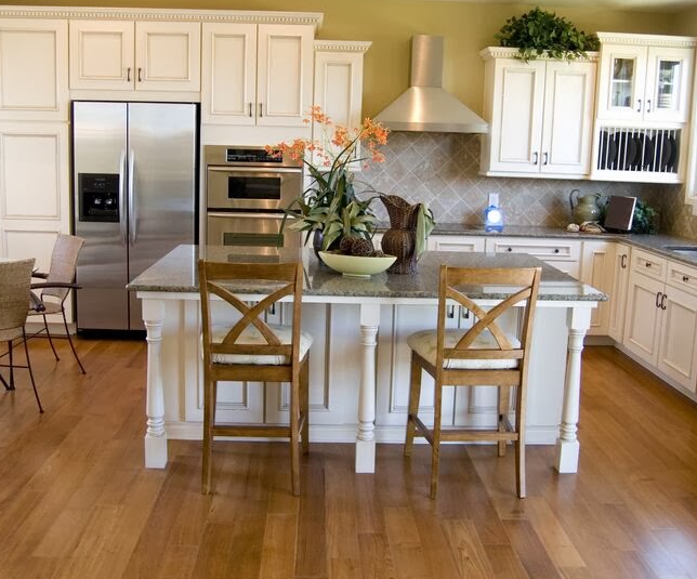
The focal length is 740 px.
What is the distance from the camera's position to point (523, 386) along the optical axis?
10.2 ft

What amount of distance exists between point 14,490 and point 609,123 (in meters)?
4.75

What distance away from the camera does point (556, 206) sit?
20.1ft

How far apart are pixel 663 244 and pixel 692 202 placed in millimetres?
624

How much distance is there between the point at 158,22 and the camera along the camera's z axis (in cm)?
524

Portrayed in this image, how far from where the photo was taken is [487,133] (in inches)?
227

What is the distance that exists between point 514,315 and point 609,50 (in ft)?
9.86

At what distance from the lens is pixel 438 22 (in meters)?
5.84

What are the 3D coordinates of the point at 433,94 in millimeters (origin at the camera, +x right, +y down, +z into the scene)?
(649, -1488, 5576)

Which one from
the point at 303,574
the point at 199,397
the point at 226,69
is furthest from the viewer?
the point at 226,69

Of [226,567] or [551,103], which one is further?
[551,103]

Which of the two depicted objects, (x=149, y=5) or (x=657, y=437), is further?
(x=149, y=5)

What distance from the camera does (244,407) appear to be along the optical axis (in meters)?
3.58

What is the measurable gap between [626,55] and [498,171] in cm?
128

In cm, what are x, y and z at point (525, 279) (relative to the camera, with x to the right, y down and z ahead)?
(71, -4, 298)

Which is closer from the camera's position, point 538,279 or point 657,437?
point 538,279

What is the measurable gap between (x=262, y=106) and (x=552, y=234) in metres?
2.38

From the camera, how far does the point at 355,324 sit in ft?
11.6

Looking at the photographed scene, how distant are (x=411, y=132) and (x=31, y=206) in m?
3.00

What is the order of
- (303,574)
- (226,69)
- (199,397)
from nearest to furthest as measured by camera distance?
1. (303,574)
2. (199,397)
3. (226,69)

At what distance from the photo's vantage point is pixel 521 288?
324cm

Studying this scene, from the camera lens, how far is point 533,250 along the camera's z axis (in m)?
5.61

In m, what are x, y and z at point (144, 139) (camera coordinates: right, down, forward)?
(-1.50, -1.10, 5.34)
